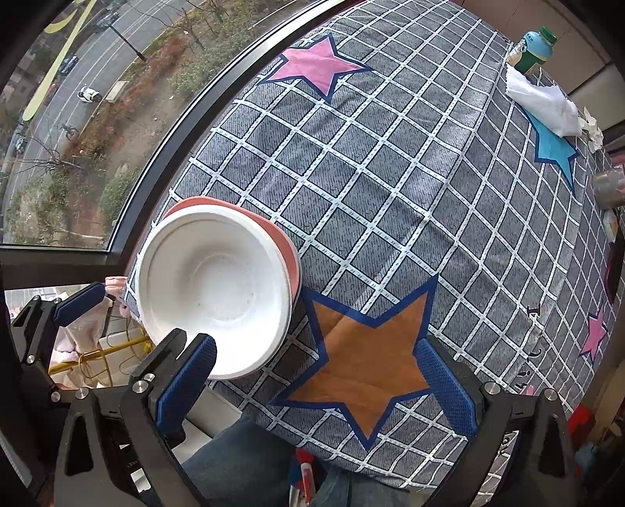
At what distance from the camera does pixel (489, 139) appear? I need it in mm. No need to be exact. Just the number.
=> 206
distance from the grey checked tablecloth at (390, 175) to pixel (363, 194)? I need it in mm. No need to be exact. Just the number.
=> 37
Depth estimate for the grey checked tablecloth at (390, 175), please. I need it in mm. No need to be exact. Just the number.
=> 226
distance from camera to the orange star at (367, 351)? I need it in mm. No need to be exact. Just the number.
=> 229
